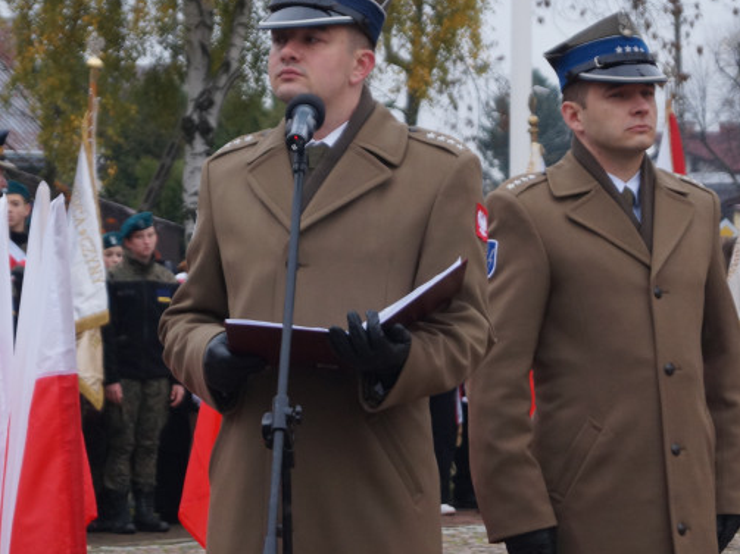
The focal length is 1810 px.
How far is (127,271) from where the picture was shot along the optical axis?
535 inches

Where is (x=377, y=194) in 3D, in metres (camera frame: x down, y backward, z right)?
(-0.18, -4.07, 0.02)

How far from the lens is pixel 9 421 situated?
548 cm

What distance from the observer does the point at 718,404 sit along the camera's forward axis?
4885mm

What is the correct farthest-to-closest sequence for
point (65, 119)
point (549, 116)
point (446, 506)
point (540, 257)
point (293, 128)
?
point (549, 116) → point (65, 119) → point (446, 506) → point (540, 257) → point (293, 128)

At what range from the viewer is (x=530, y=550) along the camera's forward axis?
4.62 metres

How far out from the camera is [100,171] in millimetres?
24446

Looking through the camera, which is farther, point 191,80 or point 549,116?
point 549,116

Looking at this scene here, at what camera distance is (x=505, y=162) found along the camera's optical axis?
62.9 meters

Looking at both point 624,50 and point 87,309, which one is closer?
point 624,50

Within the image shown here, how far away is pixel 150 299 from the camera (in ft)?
44.2

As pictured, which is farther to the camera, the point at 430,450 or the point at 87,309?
the point at 87,309

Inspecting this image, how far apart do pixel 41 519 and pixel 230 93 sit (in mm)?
21913

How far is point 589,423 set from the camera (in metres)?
4.71

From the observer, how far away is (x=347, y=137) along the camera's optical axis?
13.6 feet

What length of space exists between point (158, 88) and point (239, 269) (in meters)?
20.6

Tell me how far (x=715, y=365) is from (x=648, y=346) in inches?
11.8

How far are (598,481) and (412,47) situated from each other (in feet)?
59.8

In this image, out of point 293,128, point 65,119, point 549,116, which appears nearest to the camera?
point 293,128

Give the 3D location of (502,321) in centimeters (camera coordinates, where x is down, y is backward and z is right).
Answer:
(11, -469, 34)

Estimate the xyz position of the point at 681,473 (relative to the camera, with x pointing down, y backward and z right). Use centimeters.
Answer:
(51, -467, 81)

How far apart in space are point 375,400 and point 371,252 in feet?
1.21

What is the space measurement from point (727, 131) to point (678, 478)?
213ft
